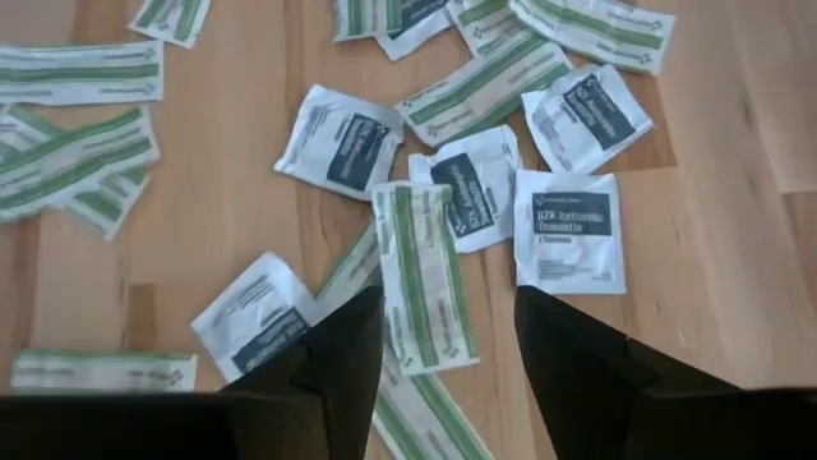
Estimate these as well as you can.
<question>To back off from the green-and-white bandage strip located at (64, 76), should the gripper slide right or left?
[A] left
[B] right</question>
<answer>B</answer>
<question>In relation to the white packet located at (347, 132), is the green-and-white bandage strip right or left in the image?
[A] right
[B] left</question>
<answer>B</answer>
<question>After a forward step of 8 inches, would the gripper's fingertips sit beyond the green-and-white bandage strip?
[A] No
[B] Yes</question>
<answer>B</answer>
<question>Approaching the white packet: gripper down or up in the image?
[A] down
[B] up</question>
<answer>B</answer>
